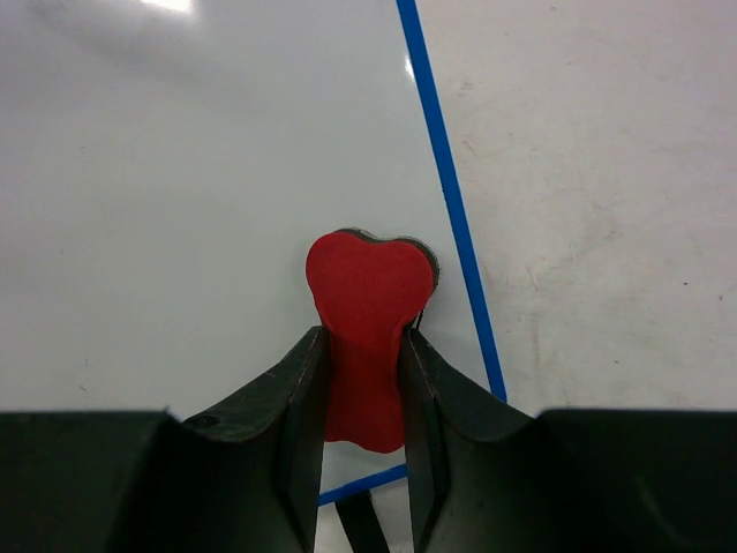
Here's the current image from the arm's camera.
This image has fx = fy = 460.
How much larger is the depth of the point at (383, 163) than that of the point at (466, 410)? Tell me briefly.
=> That's about 7.0 cm.
What's the depth to the point at (615, 355)? Tell me briefly.
=> Somewhere near 21.4 cm.
How much is the distance from the point at (28, 121) to the point at (55, 284)? Tell me briefly.
=> approx 5.1 cm
What's the straight distance from the point at (589, 370) over to the point at (615, 355)? Tell me briefly.
=> Just about 1.5 cm.
In the actual world, the point at (466, 410) is how far from the point at (615, 360)? Tell me briefly.
=> That's roughly 16.7 cm.
Which is farther away in this picture, the point at (589, 370) or the point at (28, 121)? Tell me briefly.
=> Looks like the point at (589, 370).
How much distance separates the camera from the point at (55, 284)? Tell me briefly.
=> It's roughly 14.7 cm from the lens.
I need to know if the point at (615, 360) is closer than 50 cm to the camera. (yes/no)
=> Yes.
